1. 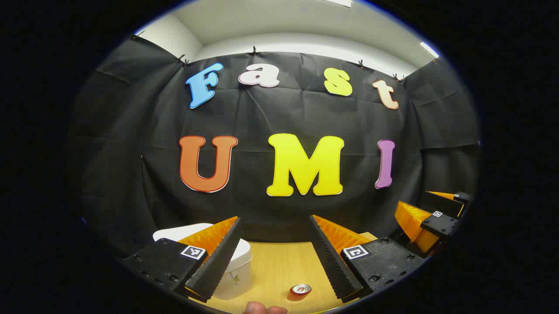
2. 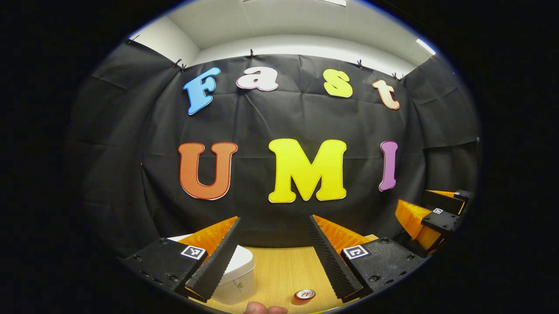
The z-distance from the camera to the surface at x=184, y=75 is 60.1 cm.
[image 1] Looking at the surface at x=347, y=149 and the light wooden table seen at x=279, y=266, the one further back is the surface at x=347, y=149.
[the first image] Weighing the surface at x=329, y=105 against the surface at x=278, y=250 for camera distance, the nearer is the surface at x=278, y=250.
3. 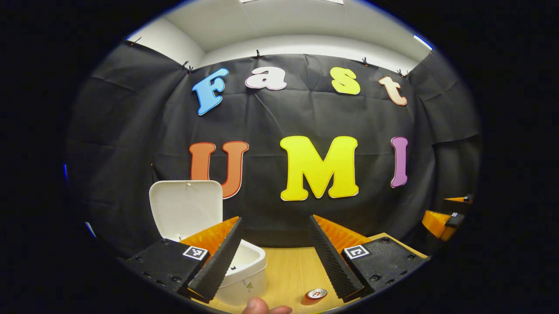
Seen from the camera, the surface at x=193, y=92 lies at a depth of 64.5 cm.
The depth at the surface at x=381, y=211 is 51.8 cm.
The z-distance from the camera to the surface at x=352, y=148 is 56.2 cm.
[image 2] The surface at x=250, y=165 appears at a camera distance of 56.8 cm.
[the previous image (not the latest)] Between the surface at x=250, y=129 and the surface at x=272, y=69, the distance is 43.2 cm.
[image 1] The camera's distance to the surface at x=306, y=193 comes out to 58.3 cm.
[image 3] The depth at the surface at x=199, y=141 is 60.1 cm.
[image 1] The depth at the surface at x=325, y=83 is 63.9 cm.
